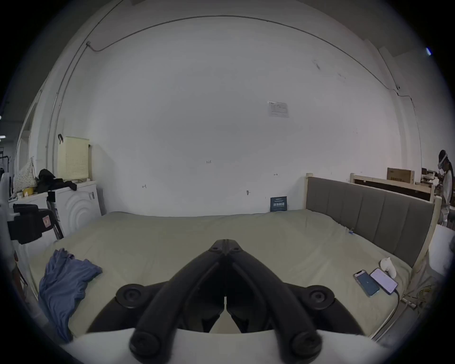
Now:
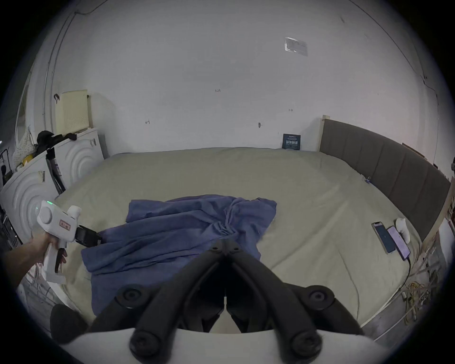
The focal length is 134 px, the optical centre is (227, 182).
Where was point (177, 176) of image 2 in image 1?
[174, 250]
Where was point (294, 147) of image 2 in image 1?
[281, 209]
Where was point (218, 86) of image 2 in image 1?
[209, 158]
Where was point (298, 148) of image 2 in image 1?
[285, 209]
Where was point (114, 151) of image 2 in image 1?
[111, 209]
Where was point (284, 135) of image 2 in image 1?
[271, 199]
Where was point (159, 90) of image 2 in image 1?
[155, 157]
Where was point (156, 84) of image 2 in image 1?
[153, 150]
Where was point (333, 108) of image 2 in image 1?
[315, 163]
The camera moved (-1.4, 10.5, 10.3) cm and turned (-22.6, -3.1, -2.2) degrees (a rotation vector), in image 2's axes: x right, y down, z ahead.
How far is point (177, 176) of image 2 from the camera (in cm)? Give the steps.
Match in image 1: (174, 250)
Lens distortion: too large to triangulate
Estimated depth ~ 59.3 cm
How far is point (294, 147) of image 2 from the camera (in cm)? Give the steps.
Match in image 1: (281, 209)
Lens distortion: too large to triangulate
Estimated depth ~ 109.6 cm
